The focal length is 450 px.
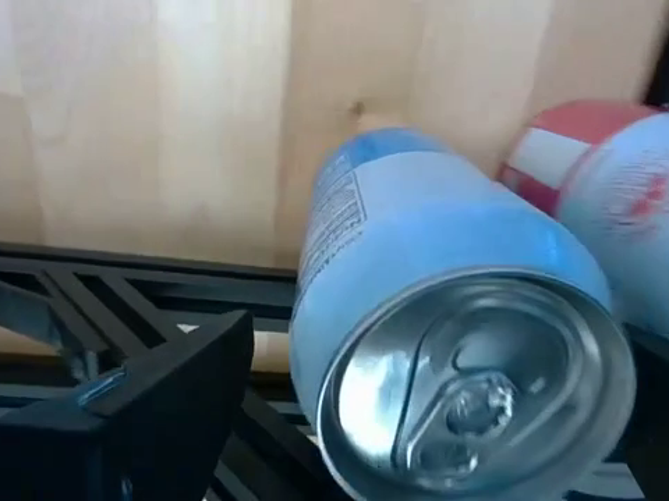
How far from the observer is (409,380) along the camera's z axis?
78mm

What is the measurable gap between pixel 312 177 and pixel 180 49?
6.9cm

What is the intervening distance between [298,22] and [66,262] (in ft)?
0.419

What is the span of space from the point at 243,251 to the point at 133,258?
0.046m

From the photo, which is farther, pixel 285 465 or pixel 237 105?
pixel 237 105

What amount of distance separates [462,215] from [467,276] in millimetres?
14

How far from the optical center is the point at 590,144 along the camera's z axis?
13.0cm

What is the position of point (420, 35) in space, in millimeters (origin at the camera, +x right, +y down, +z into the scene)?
(33, -82, 169)

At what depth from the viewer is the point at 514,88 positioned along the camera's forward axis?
0.580ft

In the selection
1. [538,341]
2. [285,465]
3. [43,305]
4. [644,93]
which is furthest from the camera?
[644,93]

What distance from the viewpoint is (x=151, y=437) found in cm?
6.8

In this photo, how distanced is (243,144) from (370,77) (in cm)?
5.7

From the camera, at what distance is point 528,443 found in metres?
0.083

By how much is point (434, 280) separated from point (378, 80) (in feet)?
0.428

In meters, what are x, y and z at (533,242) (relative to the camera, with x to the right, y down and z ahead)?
(0.033, -0.001, 0.072)

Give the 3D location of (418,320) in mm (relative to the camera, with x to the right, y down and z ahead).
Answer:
(14, 12, 74)

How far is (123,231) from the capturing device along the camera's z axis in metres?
0.202

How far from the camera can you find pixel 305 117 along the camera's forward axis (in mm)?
182

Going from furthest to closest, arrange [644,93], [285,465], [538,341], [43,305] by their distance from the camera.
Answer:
[644,93] > [43,305] > [285,465] > [538,341]

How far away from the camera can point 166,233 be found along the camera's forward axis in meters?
0.202

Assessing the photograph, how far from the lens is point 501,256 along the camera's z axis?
69 millimetres

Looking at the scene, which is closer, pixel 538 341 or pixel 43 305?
pixel 538 341

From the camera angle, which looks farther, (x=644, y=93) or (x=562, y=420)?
(x=644, y=93)
